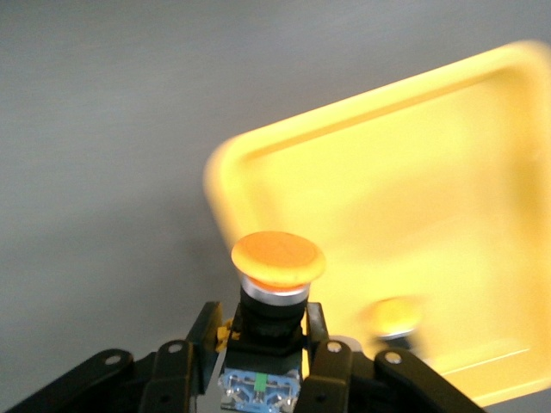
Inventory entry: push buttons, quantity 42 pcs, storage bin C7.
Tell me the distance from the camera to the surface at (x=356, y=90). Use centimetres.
26.3 cm
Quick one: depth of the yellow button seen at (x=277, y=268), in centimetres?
12.8 cm
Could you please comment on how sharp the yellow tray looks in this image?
The tray looks blurry and out of focus.
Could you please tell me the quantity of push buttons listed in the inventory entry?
42 pcs
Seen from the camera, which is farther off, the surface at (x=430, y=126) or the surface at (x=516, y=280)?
The surface at (x=516, y=280)
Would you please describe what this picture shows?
A black gripper holds a push button with a rounded orange top, near a yellow tray with another button in it, against a grey surface.
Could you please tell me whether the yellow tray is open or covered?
Open
